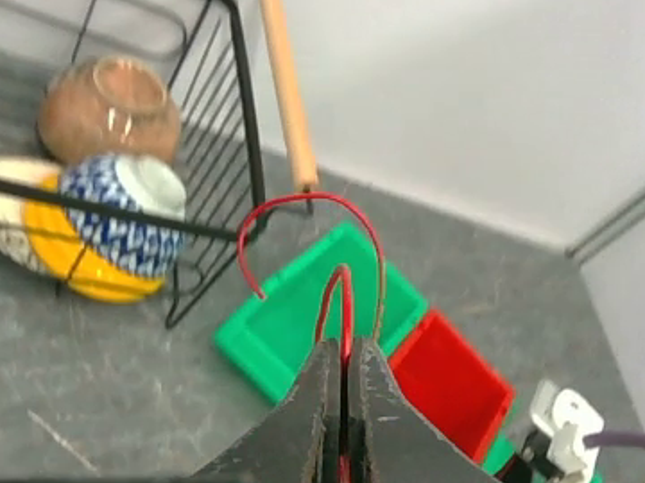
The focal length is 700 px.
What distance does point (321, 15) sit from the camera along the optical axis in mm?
723

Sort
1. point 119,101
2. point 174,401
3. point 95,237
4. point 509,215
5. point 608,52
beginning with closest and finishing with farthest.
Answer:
point 95,237 < point 174,401 < point 119,101 < point 608,52 < point 509,215

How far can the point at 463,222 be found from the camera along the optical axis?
3.155 feet

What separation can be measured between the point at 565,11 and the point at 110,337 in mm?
575

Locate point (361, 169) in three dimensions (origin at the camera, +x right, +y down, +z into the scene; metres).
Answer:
(0.050, -0.091, 0.896)

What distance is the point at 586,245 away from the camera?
3.557 feet

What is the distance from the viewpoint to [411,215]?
909mm

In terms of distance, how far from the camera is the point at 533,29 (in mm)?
771

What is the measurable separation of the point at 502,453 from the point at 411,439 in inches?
22.57

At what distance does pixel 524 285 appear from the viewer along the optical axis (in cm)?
95.1

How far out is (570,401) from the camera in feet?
1.194

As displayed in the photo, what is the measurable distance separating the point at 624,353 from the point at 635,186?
244 mm

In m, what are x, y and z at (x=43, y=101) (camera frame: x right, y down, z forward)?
(-0.244, -0.123, 0.632)

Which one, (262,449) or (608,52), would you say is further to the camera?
(608,52)

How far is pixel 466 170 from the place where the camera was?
93.2cm

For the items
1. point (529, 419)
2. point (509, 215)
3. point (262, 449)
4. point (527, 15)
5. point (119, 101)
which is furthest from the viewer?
point (509, 215)

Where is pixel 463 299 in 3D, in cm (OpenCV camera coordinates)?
(17.4, 7.2, 85.7)

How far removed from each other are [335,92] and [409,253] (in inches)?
8.35

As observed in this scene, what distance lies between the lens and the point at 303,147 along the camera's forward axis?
526mm

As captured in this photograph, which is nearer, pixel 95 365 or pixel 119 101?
pixel 95 365

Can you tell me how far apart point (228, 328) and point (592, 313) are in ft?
2.064

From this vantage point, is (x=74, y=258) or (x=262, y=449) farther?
(x=74, y=258)

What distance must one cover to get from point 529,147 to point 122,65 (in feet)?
1.731
